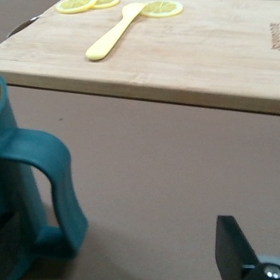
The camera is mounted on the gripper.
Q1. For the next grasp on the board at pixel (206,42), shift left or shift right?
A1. Right.

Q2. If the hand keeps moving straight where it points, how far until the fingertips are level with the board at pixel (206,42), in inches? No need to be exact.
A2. About 8 in.

